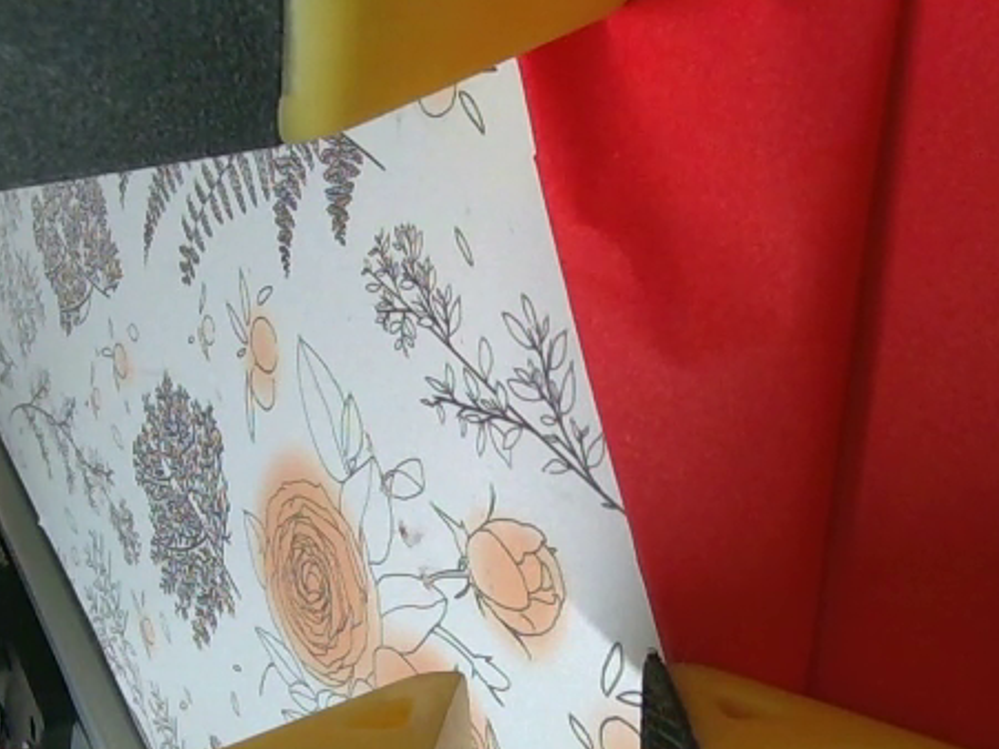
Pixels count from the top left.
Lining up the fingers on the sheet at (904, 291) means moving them 0.03 m right and 0.05 m up.
